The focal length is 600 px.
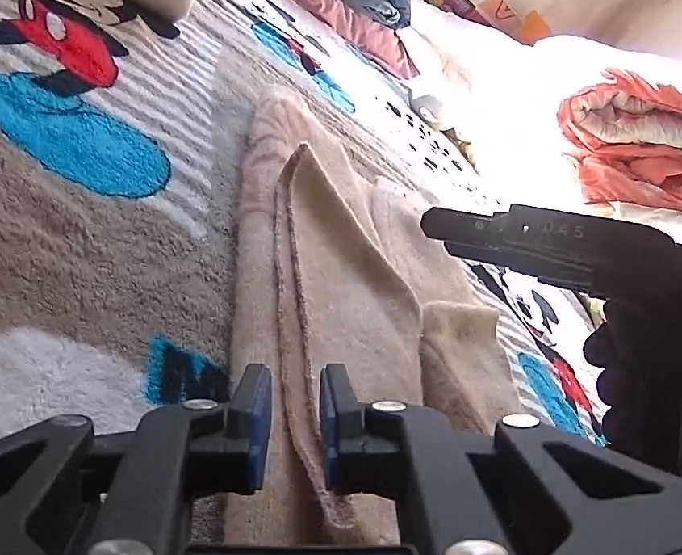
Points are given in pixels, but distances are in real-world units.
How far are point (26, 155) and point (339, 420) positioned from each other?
0.647 feet

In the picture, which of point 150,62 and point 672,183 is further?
point 672,183

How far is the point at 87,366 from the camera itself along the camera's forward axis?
190mm

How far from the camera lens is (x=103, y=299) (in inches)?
8.50

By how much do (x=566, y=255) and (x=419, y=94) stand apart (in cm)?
96.9

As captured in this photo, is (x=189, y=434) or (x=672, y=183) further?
(x=672, y=183)

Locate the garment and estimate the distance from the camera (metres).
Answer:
[345,269], 0.323 metres

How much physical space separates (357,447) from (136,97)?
1.009 feet

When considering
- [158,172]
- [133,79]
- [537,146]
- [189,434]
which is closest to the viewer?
[189,434]

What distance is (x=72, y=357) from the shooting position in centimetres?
18.7

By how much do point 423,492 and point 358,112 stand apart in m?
0.760

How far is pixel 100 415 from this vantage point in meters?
0.181

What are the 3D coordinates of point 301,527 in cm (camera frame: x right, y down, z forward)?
(-1.3, 8.8, 19.8)

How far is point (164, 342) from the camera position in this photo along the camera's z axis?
22.7cm

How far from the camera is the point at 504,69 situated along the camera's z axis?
1.396 meters

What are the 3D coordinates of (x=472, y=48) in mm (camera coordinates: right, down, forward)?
(346, -581, 1447)

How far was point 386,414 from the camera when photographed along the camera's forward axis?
0.347 feet

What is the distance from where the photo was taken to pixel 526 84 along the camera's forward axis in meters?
1.353
